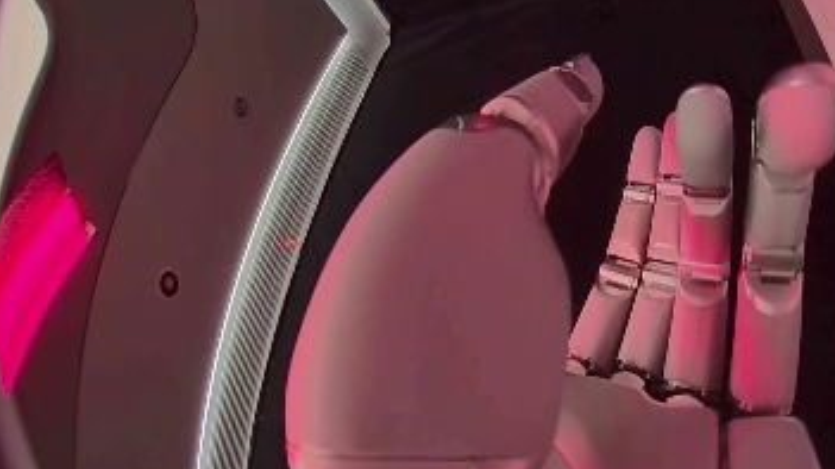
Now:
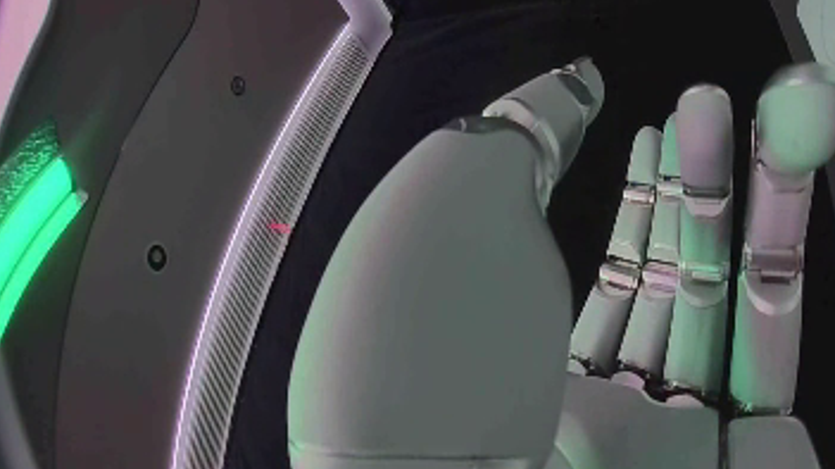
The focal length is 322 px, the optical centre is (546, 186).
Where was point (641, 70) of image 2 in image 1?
[640, 55]
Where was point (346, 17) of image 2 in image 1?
[343, 29]
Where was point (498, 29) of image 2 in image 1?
[496, 27]
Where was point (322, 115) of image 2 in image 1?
[325, 128]
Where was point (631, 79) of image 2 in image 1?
[631, 66]
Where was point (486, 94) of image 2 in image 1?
[485, 93]
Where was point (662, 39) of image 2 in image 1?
[660, 23]
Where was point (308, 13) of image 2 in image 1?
[305, 28]
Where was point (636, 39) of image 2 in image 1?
[634, 25]
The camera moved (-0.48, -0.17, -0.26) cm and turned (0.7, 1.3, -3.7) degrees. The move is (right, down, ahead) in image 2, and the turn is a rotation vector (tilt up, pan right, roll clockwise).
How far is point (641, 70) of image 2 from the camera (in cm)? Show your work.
In image 1: (640, 55)
Lens distortion: too large to triangulate
Estimated depth ≈ 82.4 cm
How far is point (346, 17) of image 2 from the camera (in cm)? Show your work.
In image 1: (343, 29)
Lens distortion: too large to triangulate
Estimated depth ≈ 145.3 cm
